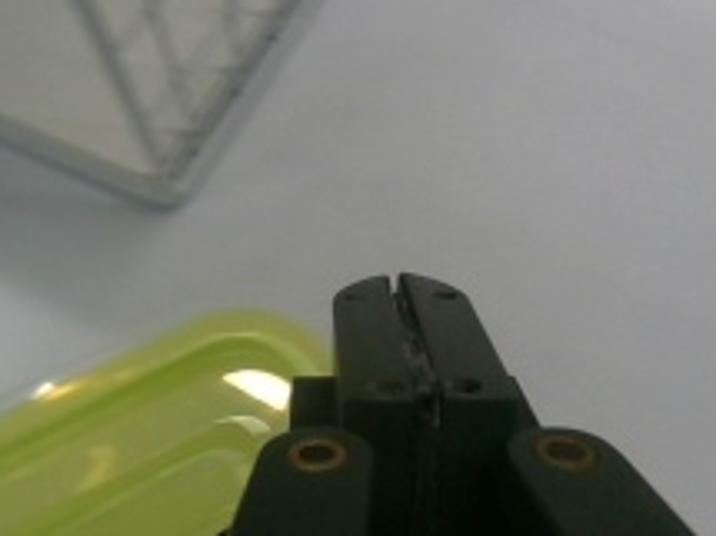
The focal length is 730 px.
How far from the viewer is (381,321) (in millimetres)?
99

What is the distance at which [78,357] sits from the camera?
20.2 centimetres

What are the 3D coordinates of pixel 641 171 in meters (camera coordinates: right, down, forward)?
(0.086, -0.029, 0.224)

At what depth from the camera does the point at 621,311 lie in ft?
0.674

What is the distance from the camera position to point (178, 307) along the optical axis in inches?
8.18

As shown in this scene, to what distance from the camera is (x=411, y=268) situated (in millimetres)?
212

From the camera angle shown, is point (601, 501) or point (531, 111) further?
point (531, 111)

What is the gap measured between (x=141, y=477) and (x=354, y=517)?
14.1cm

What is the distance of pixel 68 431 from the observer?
193 millimetres

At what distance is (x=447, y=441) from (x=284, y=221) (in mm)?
148

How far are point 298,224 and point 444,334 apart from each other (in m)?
0.130

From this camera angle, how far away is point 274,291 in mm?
209

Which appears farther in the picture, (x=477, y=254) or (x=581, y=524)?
(x=477, y=254)

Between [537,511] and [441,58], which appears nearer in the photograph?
[537,511]

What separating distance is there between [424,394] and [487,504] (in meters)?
0.014

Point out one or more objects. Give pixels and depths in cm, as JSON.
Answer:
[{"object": "container", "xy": [111, 511], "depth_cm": 18.4}]

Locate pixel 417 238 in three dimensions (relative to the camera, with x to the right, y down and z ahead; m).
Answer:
(0.017, -0.009, 0.216)

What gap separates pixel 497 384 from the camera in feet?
0.267
